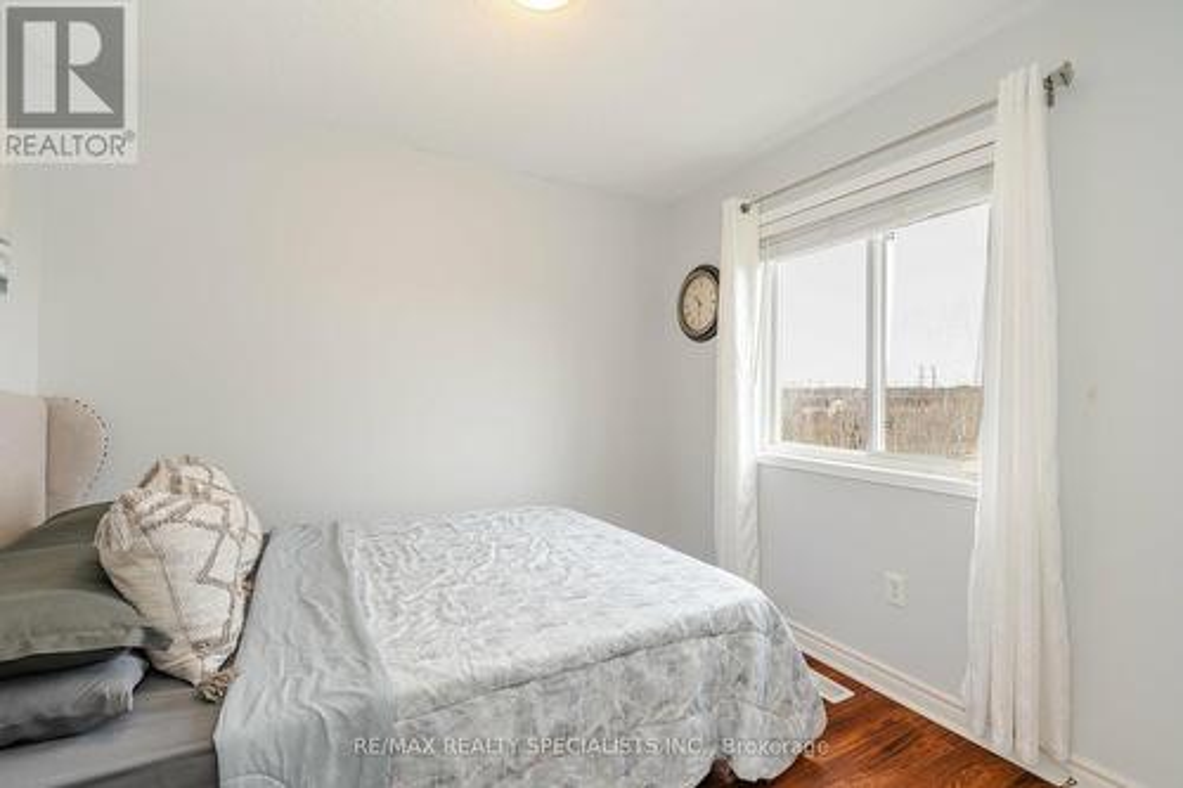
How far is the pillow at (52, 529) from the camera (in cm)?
155.5
